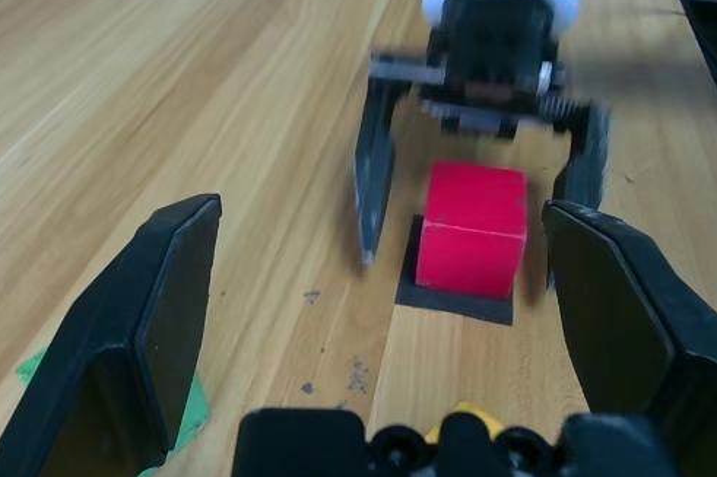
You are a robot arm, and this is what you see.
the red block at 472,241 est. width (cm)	3.8
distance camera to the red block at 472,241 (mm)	224
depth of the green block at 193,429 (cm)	19.7
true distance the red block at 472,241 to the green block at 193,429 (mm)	122
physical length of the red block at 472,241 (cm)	5.3
